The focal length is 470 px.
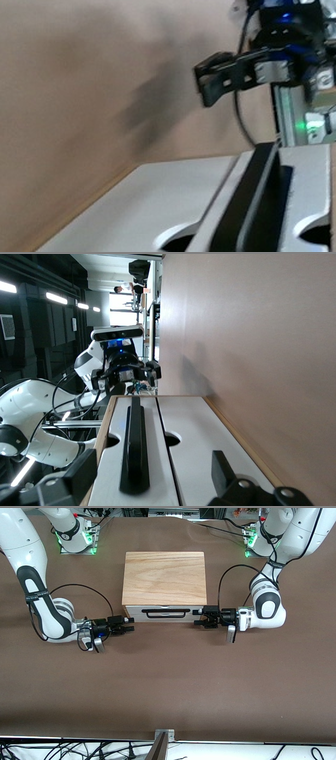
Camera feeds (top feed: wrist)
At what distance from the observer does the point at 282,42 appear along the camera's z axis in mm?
450

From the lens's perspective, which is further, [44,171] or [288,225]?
[44,171]

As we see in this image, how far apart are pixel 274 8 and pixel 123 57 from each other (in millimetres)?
162

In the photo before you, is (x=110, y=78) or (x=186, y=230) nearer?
(x=186, y=230)

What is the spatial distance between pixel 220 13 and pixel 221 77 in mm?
501

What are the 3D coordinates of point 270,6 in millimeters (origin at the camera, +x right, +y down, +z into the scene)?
(103, -120, 454)

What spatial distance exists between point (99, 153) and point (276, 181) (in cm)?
17.5

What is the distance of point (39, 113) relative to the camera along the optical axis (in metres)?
0.353

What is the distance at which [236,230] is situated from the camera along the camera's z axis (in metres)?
0.190

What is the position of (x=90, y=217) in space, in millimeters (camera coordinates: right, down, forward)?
(-54, 65, 353)

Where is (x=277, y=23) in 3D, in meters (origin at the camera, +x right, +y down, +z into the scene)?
(0.109, -0.102, 0.449)

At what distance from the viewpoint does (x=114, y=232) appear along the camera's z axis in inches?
12.46

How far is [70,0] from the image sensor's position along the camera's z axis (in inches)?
15.86

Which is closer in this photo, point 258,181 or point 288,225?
point 258,181

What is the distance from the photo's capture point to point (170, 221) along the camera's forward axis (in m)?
0.311

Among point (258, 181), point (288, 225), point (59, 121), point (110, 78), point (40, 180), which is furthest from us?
point (110, 78)

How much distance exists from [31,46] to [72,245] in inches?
5.62

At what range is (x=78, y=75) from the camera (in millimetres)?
407

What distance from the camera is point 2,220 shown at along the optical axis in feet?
1.012

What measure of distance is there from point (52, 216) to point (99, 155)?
0.085 meters

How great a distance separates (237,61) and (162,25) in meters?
0.183

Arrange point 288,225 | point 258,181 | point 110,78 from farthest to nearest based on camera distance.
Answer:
1. point 110,78
2. point 288,225
3. point 258,181

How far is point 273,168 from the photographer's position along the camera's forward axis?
0.301m
